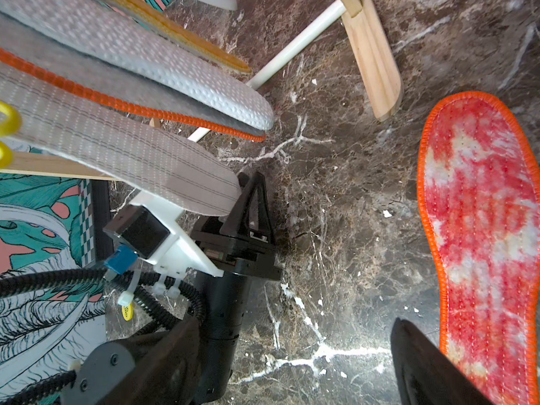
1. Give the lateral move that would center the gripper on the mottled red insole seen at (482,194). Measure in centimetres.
My estimate is 13.8 centimetres to the right.
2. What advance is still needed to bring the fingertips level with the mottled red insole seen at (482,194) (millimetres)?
Something like 98 millimetres.
